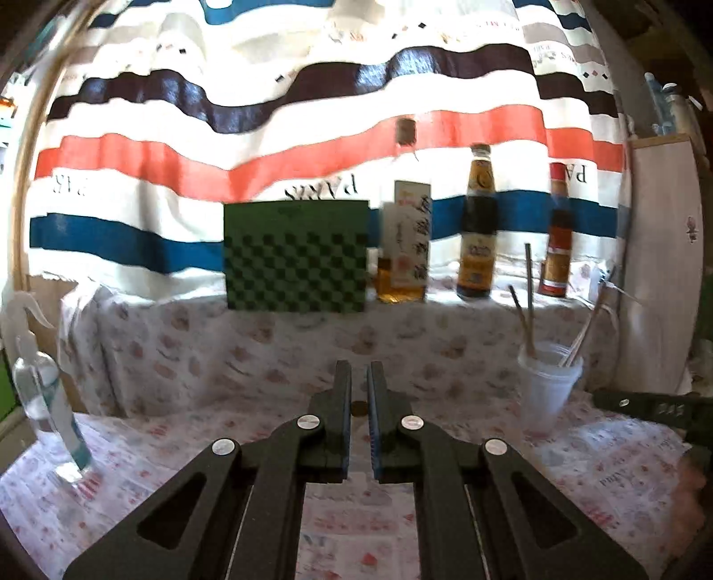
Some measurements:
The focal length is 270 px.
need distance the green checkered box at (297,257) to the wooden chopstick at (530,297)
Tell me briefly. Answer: ~0.281 meters
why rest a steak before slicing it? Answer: Resting lets the juices settle so less runs out when you cut it.
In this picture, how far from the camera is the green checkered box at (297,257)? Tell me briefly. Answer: Depth: 0.307 meters.
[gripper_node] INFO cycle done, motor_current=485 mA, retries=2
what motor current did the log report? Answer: The log reported a motor current of 485 mA.
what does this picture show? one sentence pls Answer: A gripper's two dark fingers point at a cloth-covered surface with a green checkered box, bottles and a cup of sticks, in front of a striped curtain.
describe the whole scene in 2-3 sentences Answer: A patterned cloth covers a surface and a raised ledge behind it, where a green checkered item and some bottles stand. A clear bottle sits at the left and a whitish cup holding thin sticks is at the right. A striped curtain hangs at the back, and black gripper fingers reach in from the bottom.
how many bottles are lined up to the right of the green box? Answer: Three bottles
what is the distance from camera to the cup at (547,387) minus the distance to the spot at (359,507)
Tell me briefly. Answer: 0.063 meters more distance.
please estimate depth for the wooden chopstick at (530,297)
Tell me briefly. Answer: Somewhere near 0.281 meters.
